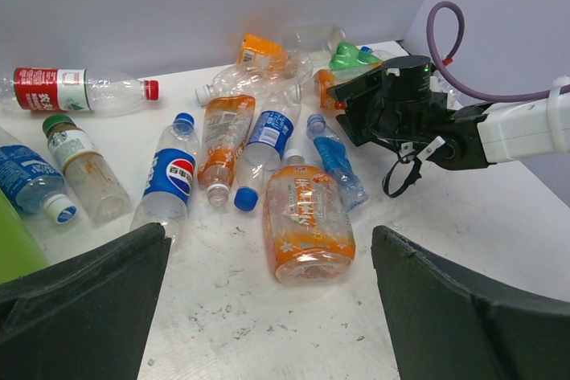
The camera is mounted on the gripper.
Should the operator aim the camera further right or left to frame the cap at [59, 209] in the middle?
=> Left
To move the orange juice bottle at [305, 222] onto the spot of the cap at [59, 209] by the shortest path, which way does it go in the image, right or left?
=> Left
